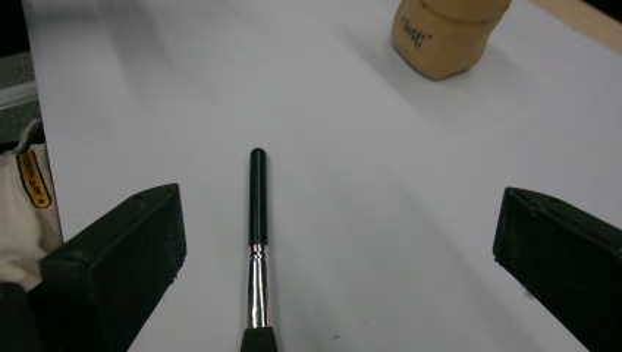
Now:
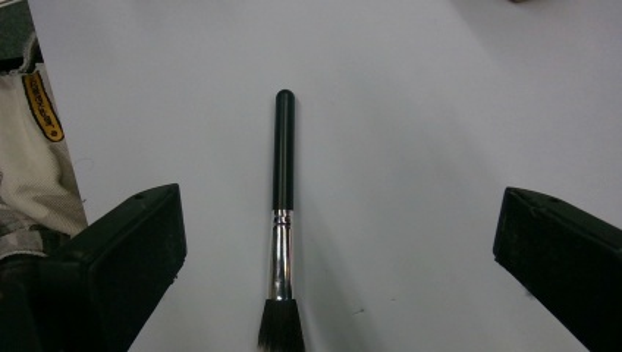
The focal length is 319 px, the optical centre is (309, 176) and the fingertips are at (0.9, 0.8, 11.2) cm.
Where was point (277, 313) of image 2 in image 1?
[255, 340]
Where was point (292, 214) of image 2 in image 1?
[267, 249]
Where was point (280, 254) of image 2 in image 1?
[257, 284]
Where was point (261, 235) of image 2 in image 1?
[238, 272]
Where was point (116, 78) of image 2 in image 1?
[110, 146]
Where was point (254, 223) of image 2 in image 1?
[231, 264]
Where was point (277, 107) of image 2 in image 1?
[252, 162]
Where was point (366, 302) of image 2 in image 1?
[339, 327]
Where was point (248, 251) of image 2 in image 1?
[226, 286]
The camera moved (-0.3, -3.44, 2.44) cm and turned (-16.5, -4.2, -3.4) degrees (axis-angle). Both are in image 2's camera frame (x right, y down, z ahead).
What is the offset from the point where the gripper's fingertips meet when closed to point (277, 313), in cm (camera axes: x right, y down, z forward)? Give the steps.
Same point in image 1: (255, 340)
Lens distortion: small
With the camera's turn undone = (255, 340) rotated by (16.5, 4.2, 3.4) degrees = (277, 233)
Shift in y = 233 - 313 = -80 px
Pixels from centre = 233 - 176 = 57 px
Depth = (focal length * move down - pixels from centre * move ahead) / shift = (319 * (-3.44) - 57 * 2.44) / (-80) = (-1097.36 - 139.08) / (-80) = -1236.44 / (-80) = 15.5 cm
Right of the camera = (x - centre x) * depth / focal length = (277 - 309) * 15.5 / 319 = -1.6 cm
Down from the camera = (y - centre y) * depth / focal length = (313 - 176) * 15.5 / 319 = 6.7 cm
From the fingertips = (right, down, depth) - fingertips = (-1.6, 6.7, 15.5) - (0.9, 0.8, 11.2) = (-2.5, 5.9, 4.3) cm
Between the fingers? no
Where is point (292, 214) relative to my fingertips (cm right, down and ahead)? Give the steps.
Same point in image 1: (267, 249)
Lens distortion: small
With the camera's turn undone = (267, 249) rotated by (16.5, 4.2, 3.4) degrees = (290, 154)
Shift in y = 154 - 214 = -60 px
Pixels from centre = 154 - 176 = -22 px
Depth = (focal length * move down - pixels from centre * move ahead) / shift = (319 * (-3.44) - (-22) * 2.44) / (-60) = (-1097.36 - (-53.68)) / (-60) = -1043.68 / (-60) = 17.4 cm
Right of the camera = (x - centre x) * depth / focal length = (292 - 309) * 17.4 / 319 = -0.9 cm
Down from the camera = (y - centre y) * depth / focal length = (214 - 176) * 17.4 / 319 = 2.1 cm
From the fingertips = (right, down, depth) - fingertips = (-0.9, 2.1, 17.4) - (0.9, 0.8, 11.2) = (-1.8, 1.3, 6.2) cm
Between the fingers? no
